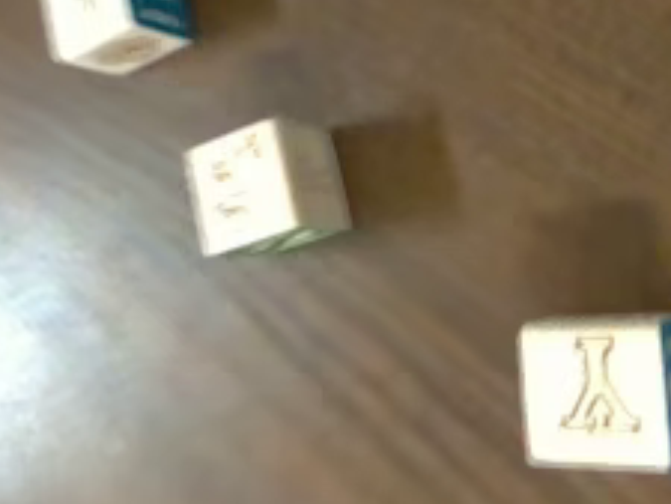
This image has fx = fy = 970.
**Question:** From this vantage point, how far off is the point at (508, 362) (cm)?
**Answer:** 25.3

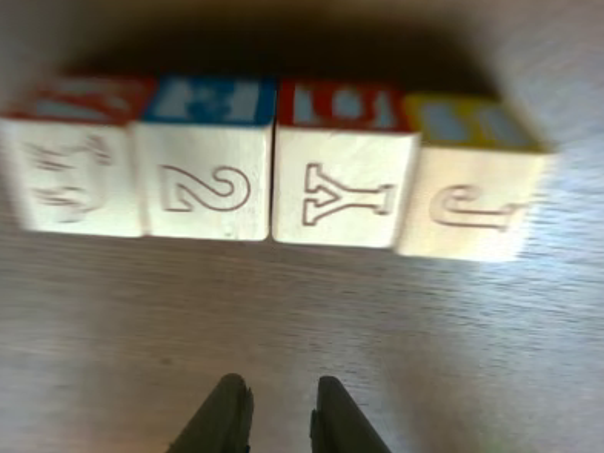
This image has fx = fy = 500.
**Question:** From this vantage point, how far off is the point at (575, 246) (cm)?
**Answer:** 16.1

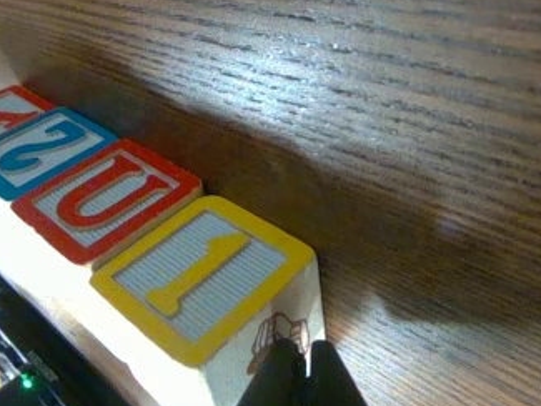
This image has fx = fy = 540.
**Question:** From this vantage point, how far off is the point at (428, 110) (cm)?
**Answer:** 6.2

